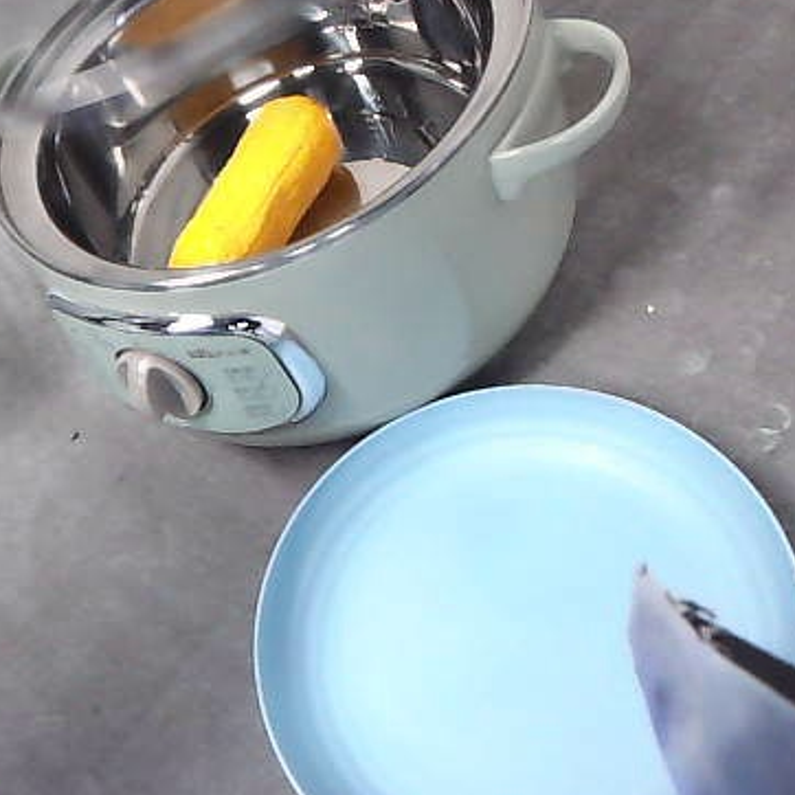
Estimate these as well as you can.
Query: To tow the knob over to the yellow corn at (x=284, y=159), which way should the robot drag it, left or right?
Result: Right
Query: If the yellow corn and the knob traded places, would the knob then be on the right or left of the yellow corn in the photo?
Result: Right
